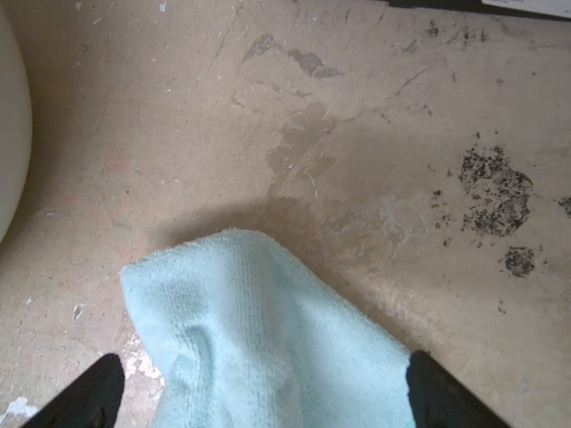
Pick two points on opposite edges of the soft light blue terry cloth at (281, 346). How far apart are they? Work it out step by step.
Actual size ≈ 15.3 cm
Edge pixels: (144, 346), (402, 346)
Apparent size = 402 − 144 = 258 px
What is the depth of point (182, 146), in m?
0.21
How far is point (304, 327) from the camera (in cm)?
17.4
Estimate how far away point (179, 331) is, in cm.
15.7
